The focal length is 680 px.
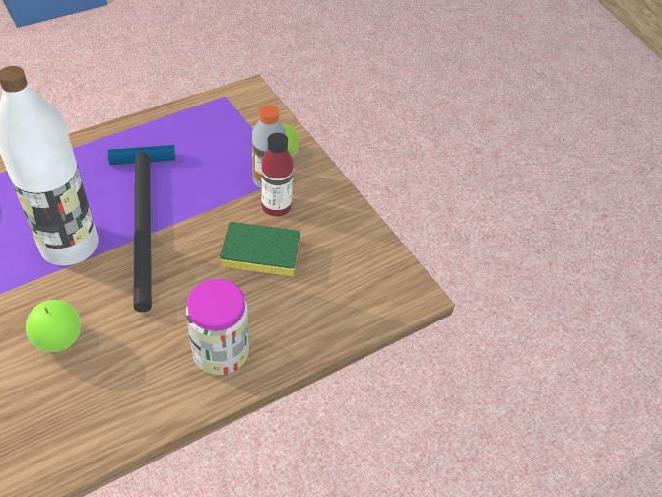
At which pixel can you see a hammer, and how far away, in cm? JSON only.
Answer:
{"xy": [142, 213], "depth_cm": 103.6}

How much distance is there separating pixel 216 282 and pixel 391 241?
0.333 metres

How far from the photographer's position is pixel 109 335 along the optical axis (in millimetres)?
923

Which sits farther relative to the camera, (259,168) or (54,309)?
(259,168)

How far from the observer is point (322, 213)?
1099mm

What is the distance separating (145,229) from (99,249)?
0.078 m

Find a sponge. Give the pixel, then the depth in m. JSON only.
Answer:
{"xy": [260, 248], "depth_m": 1.009}

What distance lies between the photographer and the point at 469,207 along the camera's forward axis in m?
2.304

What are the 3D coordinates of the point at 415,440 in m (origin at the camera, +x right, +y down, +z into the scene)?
(0.215, 0.491, 1.758)

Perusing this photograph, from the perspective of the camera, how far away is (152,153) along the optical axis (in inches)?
44.32

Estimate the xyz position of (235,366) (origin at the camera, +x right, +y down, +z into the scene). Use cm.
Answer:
(-12.6, 15.5, 89.0)

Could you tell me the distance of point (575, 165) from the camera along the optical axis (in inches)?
97.53

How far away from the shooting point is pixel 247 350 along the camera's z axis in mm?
903

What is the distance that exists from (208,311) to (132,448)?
195 mm

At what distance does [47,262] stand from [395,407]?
1.087 m

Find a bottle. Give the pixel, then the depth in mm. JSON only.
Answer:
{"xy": [277, 177], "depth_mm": 1019}

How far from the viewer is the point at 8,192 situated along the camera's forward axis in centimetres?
107.7

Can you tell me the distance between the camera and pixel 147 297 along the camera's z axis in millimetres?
940
